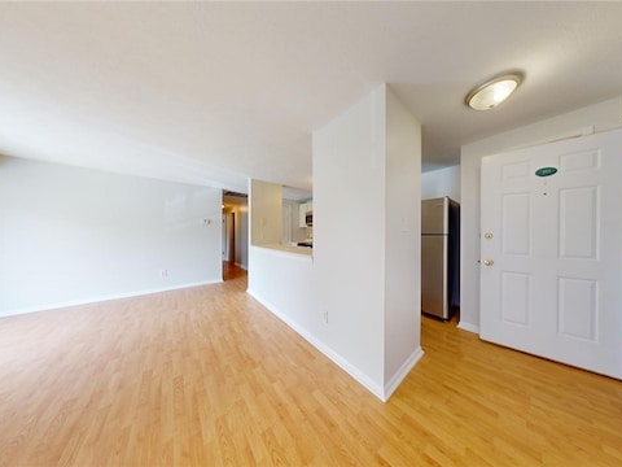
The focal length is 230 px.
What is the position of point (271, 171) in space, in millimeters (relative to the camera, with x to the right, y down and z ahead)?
(-600, -1013, 3828)

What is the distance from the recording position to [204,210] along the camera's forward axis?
510 centimetres

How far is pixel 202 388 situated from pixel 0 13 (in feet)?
7.68

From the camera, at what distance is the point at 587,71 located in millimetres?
1326

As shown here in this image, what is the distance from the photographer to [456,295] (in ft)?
10.5

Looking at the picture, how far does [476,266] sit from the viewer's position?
8.07ft

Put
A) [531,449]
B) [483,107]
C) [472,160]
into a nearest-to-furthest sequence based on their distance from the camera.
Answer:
[531,449] → [483,107] → [472,160]

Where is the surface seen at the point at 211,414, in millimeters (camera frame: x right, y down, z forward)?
(-612, 1154, 1516)

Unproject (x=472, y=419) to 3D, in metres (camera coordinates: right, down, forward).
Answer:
(1.00, 1.13, 1.31)

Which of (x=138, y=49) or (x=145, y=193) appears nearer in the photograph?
(x=138, y=49)

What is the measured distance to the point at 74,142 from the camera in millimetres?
2863

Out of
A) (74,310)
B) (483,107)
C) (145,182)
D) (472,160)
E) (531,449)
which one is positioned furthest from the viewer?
(145,182)

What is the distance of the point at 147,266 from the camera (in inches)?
181

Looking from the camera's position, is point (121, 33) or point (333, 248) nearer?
point (121, 33)

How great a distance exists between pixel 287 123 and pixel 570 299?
289 centimetres

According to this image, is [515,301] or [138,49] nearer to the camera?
[138,49]

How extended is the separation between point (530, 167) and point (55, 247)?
20.5ft

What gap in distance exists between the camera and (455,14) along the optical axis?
1.02 meters

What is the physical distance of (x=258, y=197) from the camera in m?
4.42

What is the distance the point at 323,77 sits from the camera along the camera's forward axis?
150 cm

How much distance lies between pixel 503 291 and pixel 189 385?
2875 millimetres

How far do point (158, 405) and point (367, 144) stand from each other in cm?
234

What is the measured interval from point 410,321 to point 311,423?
3.51 feet
